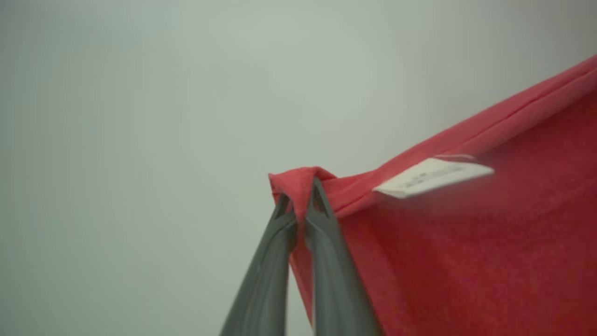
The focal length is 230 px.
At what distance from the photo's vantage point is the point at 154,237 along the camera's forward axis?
433 mm

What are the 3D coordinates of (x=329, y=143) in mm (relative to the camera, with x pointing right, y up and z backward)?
(75, 89, -556)

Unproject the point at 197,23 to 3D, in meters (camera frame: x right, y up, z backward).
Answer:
(-0.245, 0.380, -0.529)

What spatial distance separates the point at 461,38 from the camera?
2.187 feet

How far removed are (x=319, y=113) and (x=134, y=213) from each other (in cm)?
45.9

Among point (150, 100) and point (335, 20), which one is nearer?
point (150, 100)

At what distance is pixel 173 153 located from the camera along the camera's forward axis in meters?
0.47

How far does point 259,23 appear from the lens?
0.57 meters

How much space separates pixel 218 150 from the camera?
49.0 cm

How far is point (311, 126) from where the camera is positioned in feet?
1.81

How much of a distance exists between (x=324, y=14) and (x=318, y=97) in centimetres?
26.1

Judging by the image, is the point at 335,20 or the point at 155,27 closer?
the point at 155,27

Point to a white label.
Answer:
[433,176]

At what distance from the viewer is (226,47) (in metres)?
0.53

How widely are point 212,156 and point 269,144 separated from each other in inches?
5.07

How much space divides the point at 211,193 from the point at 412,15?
30.63 inches

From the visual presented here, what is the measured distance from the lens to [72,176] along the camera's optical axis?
1.363 ft
